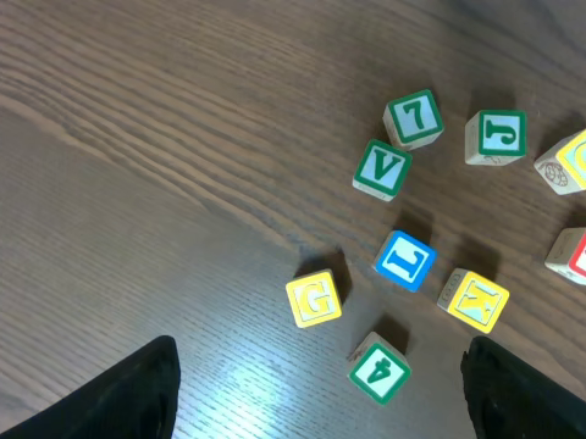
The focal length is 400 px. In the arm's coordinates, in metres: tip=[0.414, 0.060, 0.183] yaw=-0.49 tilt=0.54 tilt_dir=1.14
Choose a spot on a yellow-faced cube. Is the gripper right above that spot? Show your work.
Yellow-faced cube: pixel (313, 296)
Spot straight below the gripper: (324, 293)
Gap right in the picture ≈ -0.008 m
Gap up in the picture ≈ -0.002 m
Picture right, in the arm's axes = (cos(yaw), sin(yaw)) = (cos(-0.49), sin(-0.49)) = (0.882, -0.471)
Picture up, in the arm's axes = (-sin(yaw), cos(yaw)) = (0.471, 0.882)
Move = gap right * picture right + gap up * picture up = -0.008 * (0.882, -0.471) + (-0.002) * (0.471, 0.882) = (-0.008, 0.002) m
New position = tip + move = (0.414, 0.060) + (-0.008, 0.002) = (0.406, 0.062) m
Length of the move = sqrt((-0.008)^2 + 0.002^2) = 0.008 m
Lined up (within 0.02 m)? 0.008 < 0.02, so yes
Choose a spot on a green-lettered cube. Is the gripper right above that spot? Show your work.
Green-lettered cube: pixel (495, 132)
Spot straight below the gripper: (324, 293)
Gap right in the picture ≈ 0.109 m
Gap up in the picture ≈ 0.104 m
Picture right, in the arm's axes = (cos(yaw), sin(yaw)) = (cos(-0.49), sin(-0.49)) = (0.882, -0.471)
Picture up, in the arm's axes = (-sin(yaw), cos(yaw)) = (0.471, 0.882)
Move = gap right * picture right + gap up * picture up = 0.109 * (0.882, -0.471) + 0.104 * (0.471, 0.882) = (0.145, 0.040) m
New position = tip + move = (0.414, 0.060) + (0.145, 0.040) = (0.559, 0.100) m
Length of the move = sqrt(0.145^2 + 0.040^2) = 0.150 m
Lined up (within 0.02 m)? 0.150 >= 0.02, so no
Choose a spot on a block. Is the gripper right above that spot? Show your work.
Block: pixel (474, 299)
Spot straight below the gripper: (324, 293)
Gap right in the picture ≈ 0.094 m
Gap up in the picture ≈ -0.002 m
Picture right, in the arm's axes = (cos(yaw), sin(yaw)) = (cos(-0.49), sin(-0.49)) = (0.882, -0.471)
Picture up, in the arm's axes = (-sin(yaw), cos(yaw)) = (0.471, 0.882)
Move = gap right * picture right + gap up * picture up = 0.094 * (0.882, -0.471) + (-0.002) * (0.471, 0.882) = (0.082, -0.046) m
New position = tip + move = (0.414, 0.060) + (0.082, -0.046) = (0.496, 0.014) m
Length of the move = sqrt(0.082^2 + (-0.046)^2) = 0.094 m
Lined up (within 0.02 m)? 0.094 >= 0.02, so no
